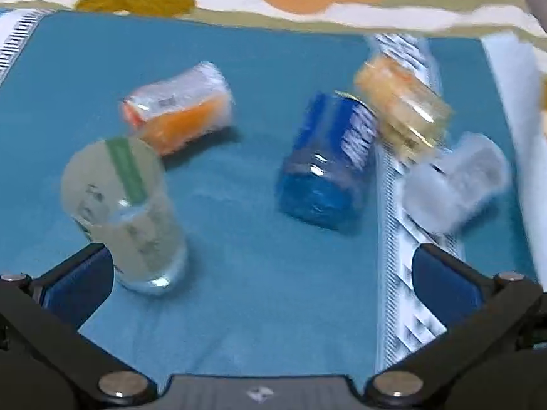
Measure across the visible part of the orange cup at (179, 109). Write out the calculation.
Real span ~ 5.6 cm
Endpoints: (165, 79), (195, 140)
Span in pixels = sqrt((195 - 165)**2 + (140 - 79)**2) = 68 px
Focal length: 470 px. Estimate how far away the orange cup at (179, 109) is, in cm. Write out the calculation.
Depth = focal length * real span / span in pixels = 470 * 5.6 / 68 = 38.7 cm
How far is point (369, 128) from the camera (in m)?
0.365
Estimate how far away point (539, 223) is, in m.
0.321
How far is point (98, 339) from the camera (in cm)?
30.2
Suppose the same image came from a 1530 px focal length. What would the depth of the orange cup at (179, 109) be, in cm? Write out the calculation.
Depth = focal length * real span / span in pixels = 1530 * 5.6 / 68 = 126.0 cm
